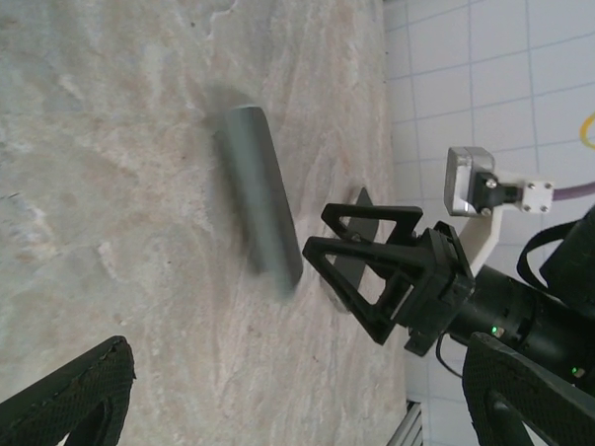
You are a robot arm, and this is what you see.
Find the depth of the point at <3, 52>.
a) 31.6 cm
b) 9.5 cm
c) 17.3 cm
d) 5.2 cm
c
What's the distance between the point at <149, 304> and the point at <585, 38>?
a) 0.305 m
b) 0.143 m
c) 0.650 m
c
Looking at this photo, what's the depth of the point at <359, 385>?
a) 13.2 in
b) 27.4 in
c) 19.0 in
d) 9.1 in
c
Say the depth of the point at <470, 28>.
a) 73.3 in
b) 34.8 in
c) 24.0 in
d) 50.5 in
c
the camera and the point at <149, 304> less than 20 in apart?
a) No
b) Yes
b
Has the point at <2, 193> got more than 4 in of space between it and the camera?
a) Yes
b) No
a
